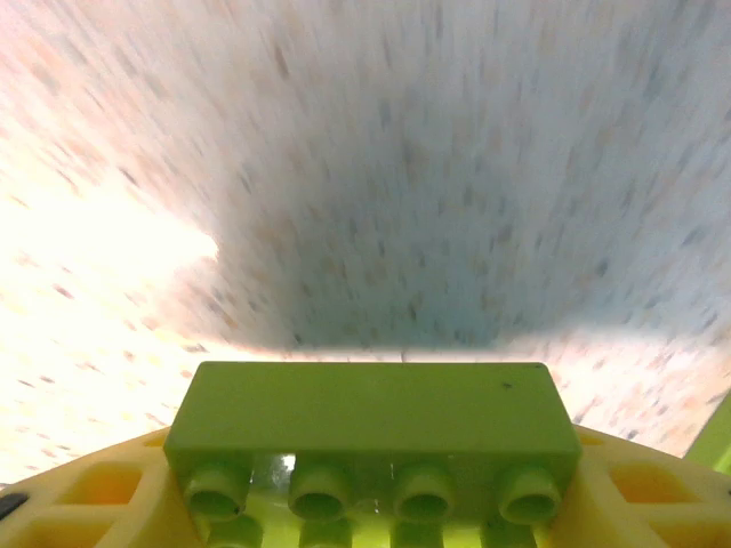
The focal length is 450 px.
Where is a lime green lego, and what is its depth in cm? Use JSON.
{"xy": [432, 444], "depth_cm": 7.1}
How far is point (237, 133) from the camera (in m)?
0.092
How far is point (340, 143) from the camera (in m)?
0.093
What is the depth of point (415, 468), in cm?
7.1
